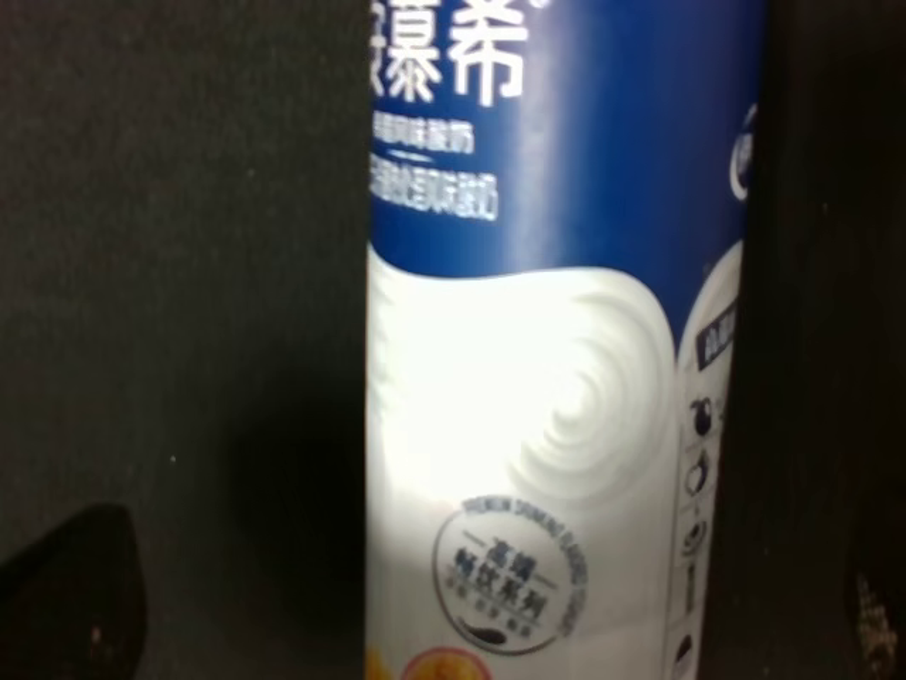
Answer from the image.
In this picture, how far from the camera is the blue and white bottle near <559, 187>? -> roughly 9.7 centimeters
